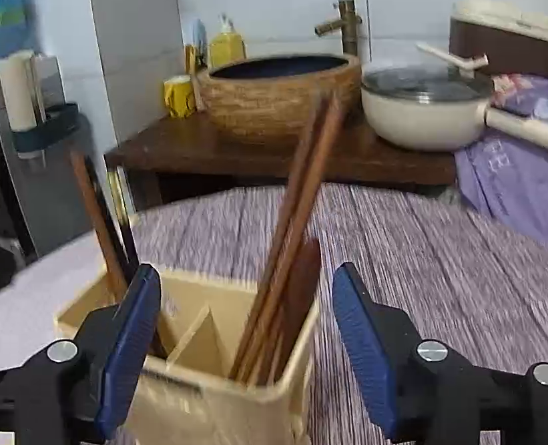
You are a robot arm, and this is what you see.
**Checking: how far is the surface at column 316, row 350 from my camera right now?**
Roughly 0.381 meters.

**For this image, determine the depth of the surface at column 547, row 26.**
About 0.718 meters from the camera.

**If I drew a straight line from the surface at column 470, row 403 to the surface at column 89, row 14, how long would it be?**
My estimate is 1.029 meters.

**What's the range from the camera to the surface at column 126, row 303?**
Somewhere near 0.099 meters.

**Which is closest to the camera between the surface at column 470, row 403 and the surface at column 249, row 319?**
The surface at column 470, row 403 is nearer the lens.

